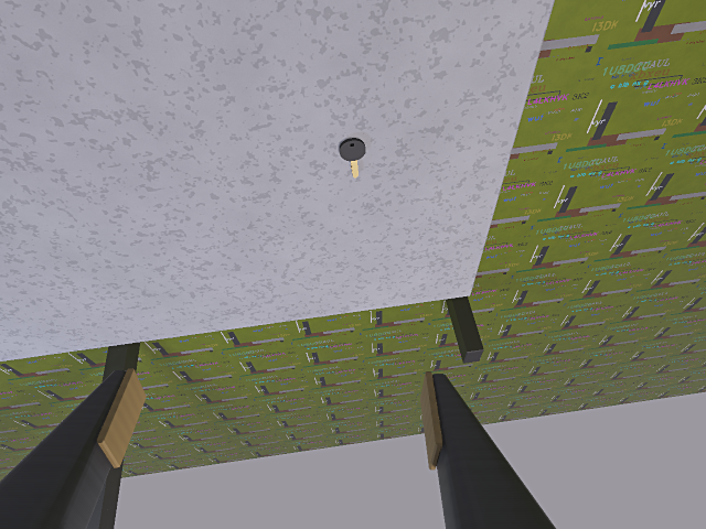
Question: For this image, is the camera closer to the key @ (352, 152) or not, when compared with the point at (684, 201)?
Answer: yep

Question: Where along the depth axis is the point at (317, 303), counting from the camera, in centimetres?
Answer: about 64.3 centimetres

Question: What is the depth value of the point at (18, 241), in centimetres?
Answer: about 47.2 centimetres

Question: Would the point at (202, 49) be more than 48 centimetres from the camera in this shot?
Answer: nope

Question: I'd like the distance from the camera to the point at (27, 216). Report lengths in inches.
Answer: about 17.5 inches

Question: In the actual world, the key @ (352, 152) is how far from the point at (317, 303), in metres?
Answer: about 0.269 metres

